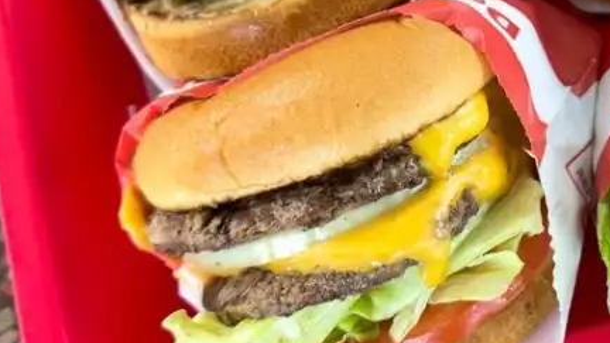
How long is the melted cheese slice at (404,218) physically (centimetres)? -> 9.0 cm
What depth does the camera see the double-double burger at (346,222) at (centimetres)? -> 40.0 cm
